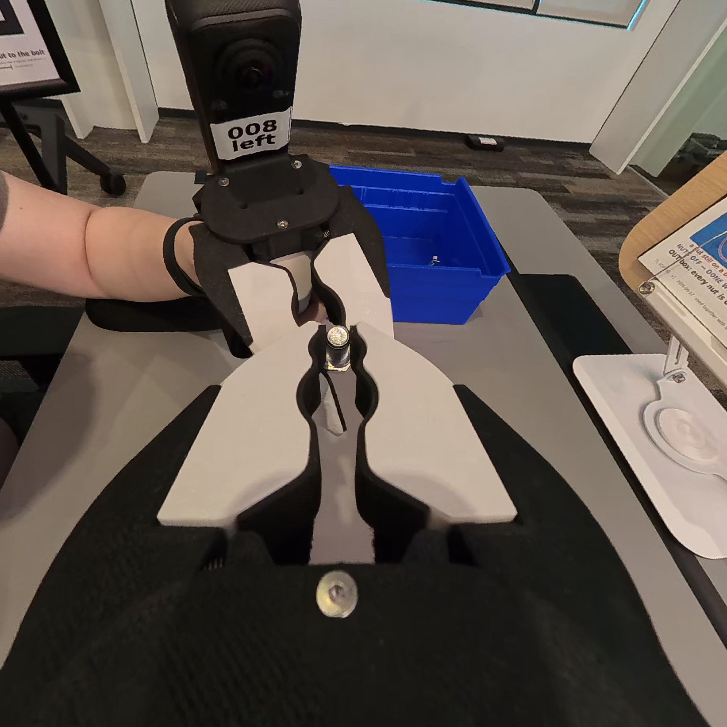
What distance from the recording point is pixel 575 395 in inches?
17.37

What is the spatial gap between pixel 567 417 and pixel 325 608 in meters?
0.436

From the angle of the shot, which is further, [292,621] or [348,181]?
[348,181]

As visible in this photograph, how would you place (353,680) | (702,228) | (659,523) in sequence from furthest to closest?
(659,523)
(702,228)
(353,680)

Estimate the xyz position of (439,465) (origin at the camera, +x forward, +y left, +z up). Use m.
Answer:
(0.076, -0.015, -0.021)

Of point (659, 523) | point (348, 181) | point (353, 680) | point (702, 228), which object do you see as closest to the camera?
point (353, 680)

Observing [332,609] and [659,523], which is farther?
[659,523]

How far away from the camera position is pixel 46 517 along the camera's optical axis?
278 mm

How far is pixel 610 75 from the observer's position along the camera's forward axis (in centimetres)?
260.2

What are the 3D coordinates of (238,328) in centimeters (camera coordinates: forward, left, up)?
(15.4, 5.6, 1.6)

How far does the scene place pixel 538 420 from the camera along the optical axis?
41.2cm

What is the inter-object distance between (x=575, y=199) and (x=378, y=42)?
166.0 centimetres

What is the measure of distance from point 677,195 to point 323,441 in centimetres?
41.6

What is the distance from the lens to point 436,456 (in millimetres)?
78

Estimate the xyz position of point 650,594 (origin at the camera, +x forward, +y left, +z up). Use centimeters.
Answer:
(32.7, -23.9, -19.3)

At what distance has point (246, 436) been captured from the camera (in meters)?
0.080

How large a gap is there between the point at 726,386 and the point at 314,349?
0.343 m

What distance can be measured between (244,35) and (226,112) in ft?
0.116

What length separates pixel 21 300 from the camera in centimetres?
124.1

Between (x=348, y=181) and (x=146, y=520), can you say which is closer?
(x=146, y=520)

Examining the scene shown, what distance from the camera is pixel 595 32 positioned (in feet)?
7.797

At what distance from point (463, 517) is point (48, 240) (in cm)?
42.6

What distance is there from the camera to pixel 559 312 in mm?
528
